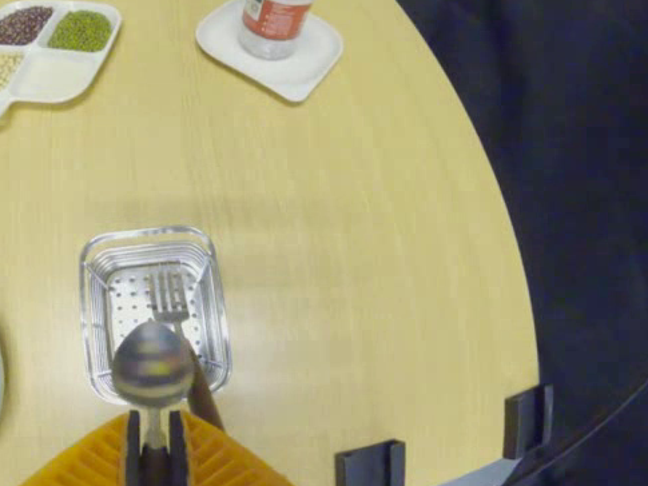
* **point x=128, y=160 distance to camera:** 31.6 centimetres
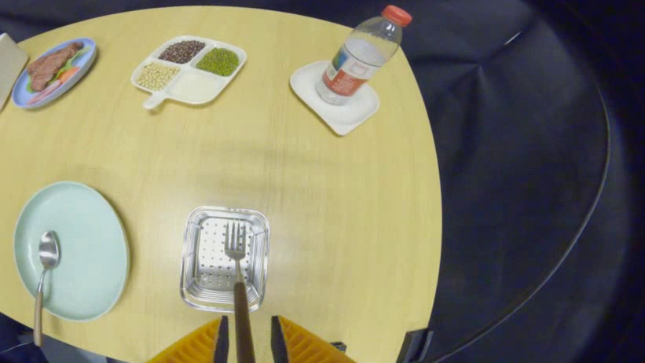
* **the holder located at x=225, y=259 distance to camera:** 26.9 centimetres
